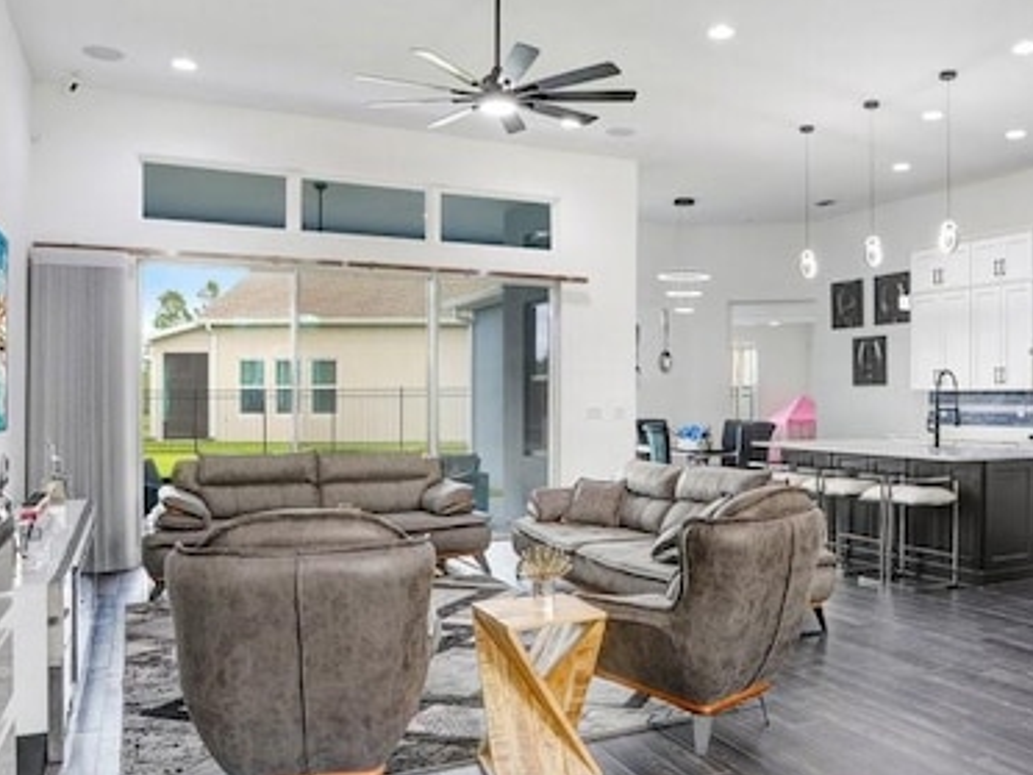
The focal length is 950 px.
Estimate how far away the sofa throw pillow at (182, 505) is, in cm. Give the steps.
Edges: (152, 511), (210, 511)
Actual span: about 37.2 cm
Apparent span = 210 - 152 = 58 px
Distance = focal length * actual span / apparent span = 950 * 37.2 / 58 = 609.3 cm
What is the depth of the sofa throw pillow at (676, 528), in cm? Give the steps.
Edges: (721, 496), (664, 561)
Actual span: about 39.6 cm
Apparent span = sqrt((721 - 664)^2 + (561 - 496)^2) = 86 px
Distance = focal length * actual span / apparent span = 950 * 39.6 / 86 = 437.4 cm
